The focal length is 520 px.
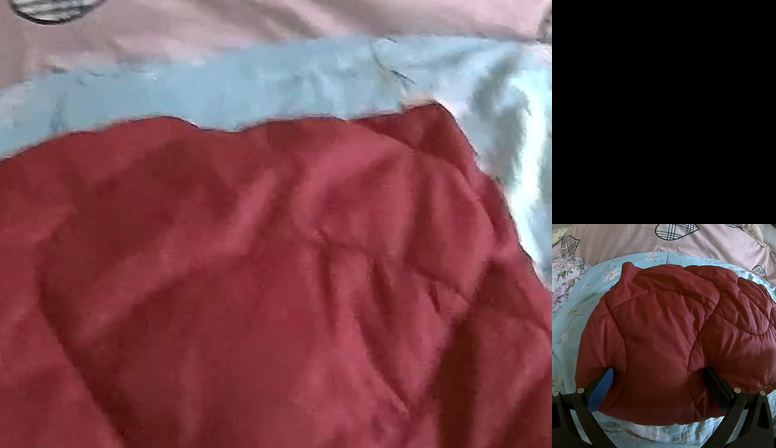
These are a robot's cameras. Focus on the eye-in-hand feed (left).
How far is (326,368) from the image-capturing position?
145 millimetres

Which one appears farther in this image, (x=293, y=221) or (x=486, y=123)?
(x=486, y=123)

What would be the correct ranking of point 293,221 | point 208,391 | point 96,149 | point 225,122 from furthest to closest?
point 225,122
point 96,149
point 293,221
point 208,391

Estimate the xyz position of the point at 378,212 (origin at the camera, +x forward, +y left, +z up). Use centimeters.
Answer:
(20.3, -4.0, 0.5)

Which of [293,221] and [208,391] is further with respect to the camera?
[293,221]

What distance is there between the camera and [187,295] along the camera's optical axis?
6.67 inches

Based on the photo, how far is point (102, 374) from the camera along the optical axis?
152 mm

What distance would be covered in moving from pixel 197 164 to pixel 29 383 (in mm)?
119

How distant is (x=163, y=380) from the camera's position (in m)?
0.146

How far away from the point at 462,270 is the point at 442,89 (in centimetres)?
31.8

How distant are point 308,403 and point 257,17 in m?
0.475

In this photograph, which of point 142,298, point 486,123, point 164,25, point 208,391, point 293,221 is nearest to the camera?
point 208,391

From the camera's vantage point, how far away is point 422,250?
189 mm

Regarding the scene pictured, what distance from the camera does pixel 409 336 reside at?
0.159m

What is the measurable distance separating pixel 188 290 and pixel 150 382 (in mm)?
36

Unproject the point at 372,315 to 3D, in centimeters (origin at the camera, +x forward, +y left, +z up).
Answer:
(16.3, -3.1, -2.9)

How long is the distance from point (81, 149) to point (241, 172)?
0.111 metres

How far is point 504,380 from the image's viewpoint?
14.2 cm

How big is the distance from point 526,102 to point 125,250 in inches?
15.31

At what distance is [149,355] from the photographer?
153 millimetres

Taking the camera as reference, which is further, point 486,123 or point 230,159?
point 486,123

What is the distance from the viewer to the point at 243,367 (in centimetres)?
14.6

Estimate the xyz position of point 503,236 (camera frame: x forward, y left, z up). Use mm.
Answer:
(201, -94, -2)
